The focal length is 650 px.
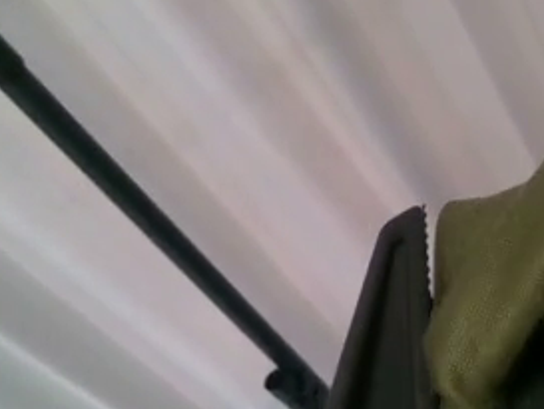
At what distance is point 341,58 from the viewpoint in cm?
109.6

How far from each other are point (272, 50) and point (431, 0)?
0.273 m

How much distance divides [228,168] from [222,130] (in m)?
0.074

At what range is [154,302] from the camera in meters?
1.276

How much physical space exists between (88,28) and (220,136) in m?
0.259

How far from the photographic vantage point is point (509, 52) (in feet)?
3.619

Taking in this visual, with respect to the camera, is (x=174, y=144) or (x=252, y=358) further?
(x=252, y=358)

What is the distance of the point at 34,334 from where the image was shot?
1274 millimetres

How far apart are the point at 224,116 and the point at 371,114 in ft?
0.837

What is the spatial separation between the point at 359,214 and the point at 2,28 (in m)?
0.658

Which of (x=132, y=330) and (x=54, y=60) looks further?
(x=132, y=330)

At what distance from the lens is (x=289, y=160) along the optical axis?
3.887ft

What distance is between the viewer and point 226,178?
46.88 inches

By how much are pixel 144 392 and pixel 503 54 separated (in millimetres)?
977

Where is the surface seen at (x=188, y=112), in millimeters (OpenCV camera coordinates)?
(-131, -150, 1120)

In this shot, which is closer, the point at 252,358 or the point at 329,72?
the point at 329,72

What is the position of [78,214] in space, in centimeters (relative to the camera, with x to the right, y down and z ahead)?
(-31.9, 1.9, 116.4)

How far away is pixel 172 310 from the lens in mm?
1288

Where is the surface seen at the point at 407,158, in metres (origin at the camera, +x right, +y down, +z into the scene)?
(0.256, -0.086, 1.196)

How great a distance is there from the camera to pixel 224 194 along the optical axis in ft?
3.961

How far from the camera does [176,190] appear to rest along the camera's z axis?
1182 mm
